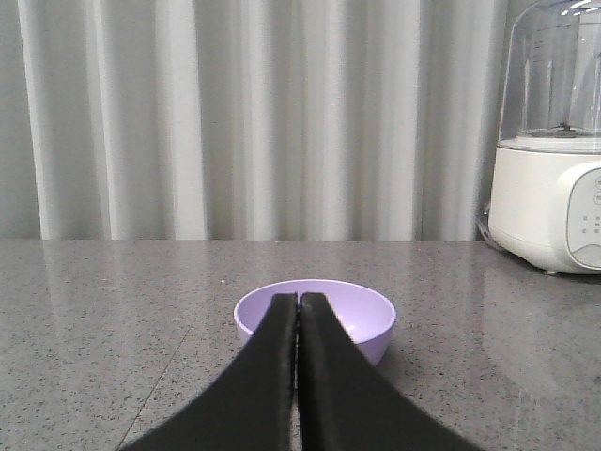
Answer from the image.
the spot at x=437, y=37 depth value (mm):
773
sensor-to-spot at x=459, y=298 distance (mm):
556
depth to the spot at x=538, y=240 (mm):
616
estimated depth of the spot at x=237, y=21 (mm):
767
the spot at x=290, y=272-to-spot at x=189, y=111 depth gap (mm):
131
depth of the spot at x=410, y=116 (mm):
770
